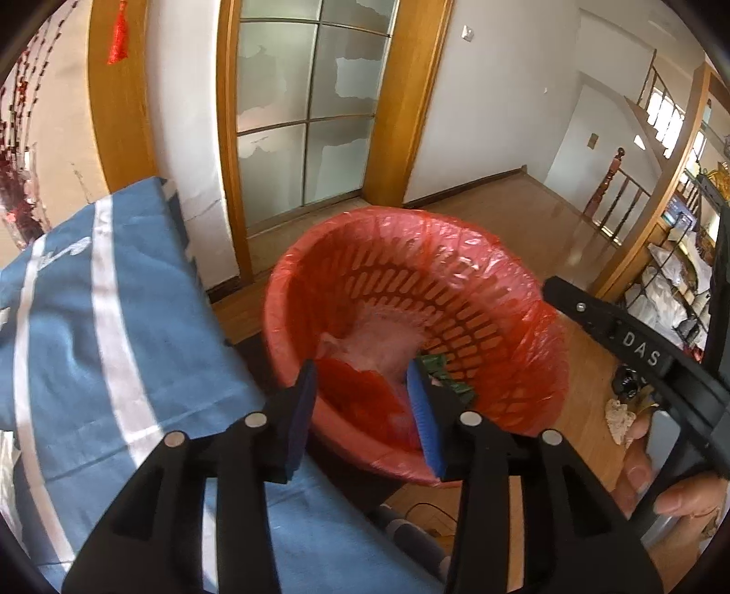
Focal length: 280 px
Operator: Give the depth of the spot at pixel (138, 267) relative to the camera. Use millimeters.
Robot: 191 mm.
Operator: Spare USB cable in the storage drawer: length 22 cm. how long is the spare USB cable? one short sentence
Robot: The spare USB cable is 22 cm long.
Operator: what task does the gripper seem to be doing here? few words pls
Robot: putting trash in a bin
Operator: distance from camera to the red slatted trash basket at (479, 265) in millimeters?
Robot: 318 mm.
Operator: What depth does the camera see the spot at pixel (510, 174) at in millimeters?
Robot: 2863 mm.
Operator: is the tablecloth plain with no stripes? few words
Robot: no, it's striped
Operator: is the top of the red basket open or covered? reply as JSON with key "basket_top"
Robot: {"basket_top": "open"}
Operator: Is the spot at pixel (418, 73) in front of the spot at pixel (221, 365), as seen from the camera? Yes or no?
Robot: No.
